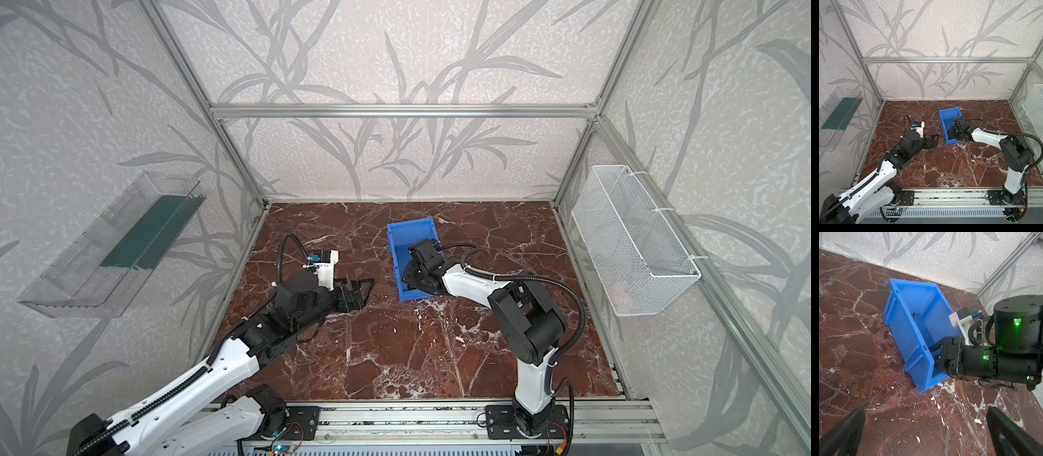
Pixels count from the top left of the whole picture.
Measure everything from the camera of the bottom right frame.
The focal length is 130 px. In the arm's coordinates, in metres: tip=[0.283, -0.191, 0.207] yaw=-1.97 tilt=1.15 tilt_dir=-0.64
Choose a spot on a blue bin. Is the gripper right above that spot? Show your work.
Blue bin: pixel (913, 303)
Spot straight below the gripper: (874, 430)
Offset right in the picture: about 0.039 m
Offset up in the picture: about 0.303 m
Picture right, in the arm's axes = (cos(yaw), sin(yaw)) = (cos(-1.97), sin(-1.97)) = (-0.389, -0.921)
Picture up, in the arm's axes = (-sin(yaw), cos(yaw)) = (0.921, -0.389)
Move = offset right * picture right + offset up * picture up = 0.039 * (-0.389, -0.921) + 0.303 * (0.921, -0.389) = (0.264, -0.154) m
New position = tip + move = (0.283, -0.191) + (0.264, -0.154) = (0.547, -0.345) m
Length of the move = sqrt(0.264^2 + (-0.154)^2) = 0.306 m
Lined up (within 0.02 m)? 0.306 >= 0.02, so no
